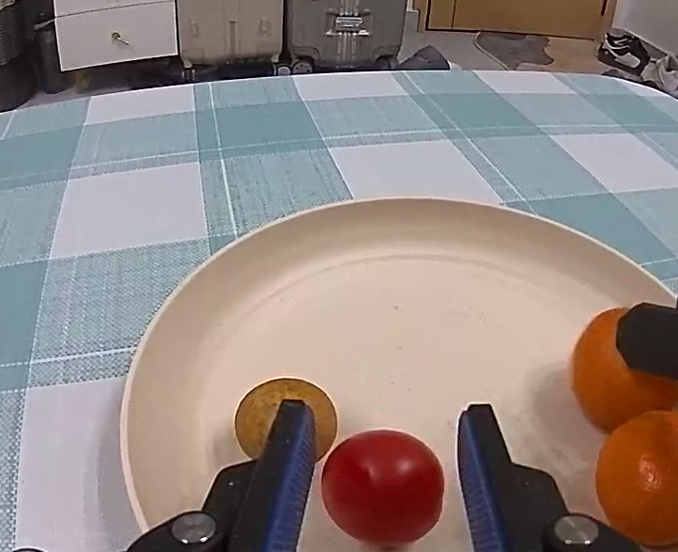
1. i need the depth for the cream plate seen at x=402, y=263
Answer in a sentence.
I'd estimate 0.265 metres.
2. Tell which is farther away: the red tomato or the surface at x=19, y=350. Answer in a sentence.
I'd go with the surface at x=19, y=350.
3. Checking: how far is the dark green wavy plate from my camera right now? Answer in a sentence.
I can't see the dark green wavy plate here.
